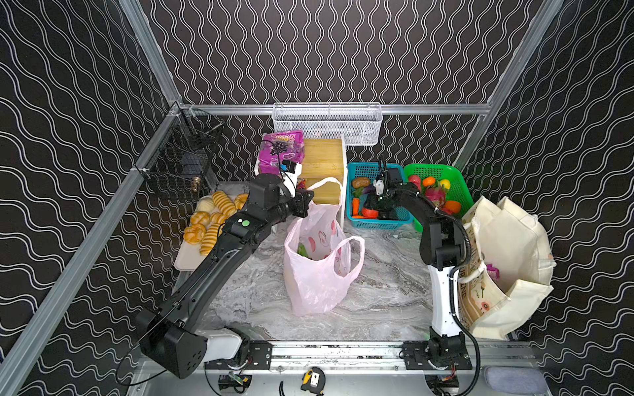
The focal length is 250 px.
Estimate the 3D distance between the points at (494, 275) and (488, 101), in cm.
64.4
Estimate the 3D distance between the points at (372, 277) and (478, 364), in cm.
38.5
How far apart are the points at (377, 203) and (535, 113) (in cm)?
56.1
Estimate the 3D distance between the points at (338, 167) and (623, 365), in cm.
80.3
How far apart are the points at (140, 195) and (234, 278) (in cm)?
41.4
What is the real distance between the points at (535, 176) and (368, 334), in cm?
71.5
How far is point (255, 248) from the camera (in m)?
0.535
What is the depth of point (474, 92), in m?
0.918
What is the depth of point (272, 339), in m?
0.796
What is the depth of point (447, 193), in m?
1.174
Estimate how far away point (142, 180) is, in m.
0.717
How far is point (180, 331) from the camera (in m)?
0.387
